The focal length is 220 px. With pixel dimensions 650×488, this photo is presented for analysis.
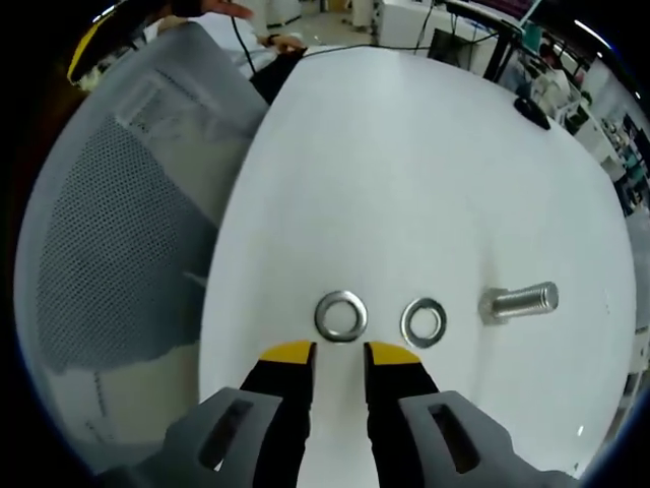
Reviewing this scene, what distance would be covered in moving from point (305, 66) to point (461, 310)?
376 millimetres

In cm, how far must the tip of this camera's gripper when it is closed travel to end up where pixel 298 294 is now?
4.5

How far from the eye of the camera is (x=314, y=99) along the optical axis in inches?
8.33

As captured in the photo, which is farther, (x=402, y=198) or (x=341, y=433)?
(x=402, y=198)

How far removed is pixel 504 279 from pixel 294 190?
19.7 centimetres

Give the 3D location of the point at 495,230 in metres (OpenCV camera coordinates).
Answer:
(0.148, -0.016, 0.155)

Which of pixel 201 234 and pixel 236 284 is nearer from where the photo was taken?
pixel 236 284

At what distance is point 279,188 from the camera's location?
17.1cm

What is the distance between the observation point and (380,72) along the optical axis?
0.235 m

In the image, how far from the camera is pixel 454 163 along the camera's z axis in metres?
0.178

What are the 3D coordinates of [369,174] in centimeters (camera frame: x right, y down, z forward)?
(3.1, -6.2, 17.3)

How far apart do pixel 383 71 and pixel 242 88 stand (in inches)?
8.14

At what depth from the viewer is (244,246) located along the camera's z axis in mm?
156

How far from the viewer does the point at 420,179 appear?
17.1 centimetres

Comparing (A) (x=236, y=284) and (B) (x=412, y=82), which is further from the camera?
(B) (x=412, y=82)

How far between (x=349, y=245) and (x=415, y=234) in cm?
5.2

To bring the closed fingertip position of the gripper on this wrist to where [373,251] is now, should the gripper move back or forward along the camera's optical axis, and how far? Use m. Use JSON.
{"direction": "forward", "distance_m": 0.027}

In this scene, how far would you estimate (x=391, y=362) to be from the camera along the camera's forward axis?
8.7 cm

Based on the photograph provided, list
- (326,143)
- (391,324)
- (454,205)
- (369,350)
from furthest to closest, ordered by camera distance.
(326,143) → (454,205) → (391,324) → (369,350)

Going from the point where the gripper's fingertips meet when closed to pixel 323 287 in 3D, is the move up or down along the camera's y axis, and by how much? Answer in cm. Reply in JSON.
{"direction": "up", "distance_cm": 3.5}

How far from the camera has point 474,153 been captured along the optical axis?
0.183 metres

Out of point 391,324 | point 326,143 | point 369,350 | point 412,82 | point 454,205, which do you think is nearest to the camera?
point 369,350

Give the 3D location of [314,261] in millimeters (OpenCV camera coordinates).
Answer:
(-13, 10, 151)

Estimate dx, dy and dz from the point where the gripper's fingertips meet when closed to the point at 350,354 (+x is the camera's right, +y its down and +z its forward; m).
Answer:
(0.008, 0.009, 0.006)

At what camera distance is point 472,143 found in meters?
0.188

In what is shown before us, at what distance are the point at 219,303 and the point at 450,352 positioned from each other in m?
0.175

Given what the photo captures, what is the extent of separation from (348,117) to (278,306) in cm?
19.5
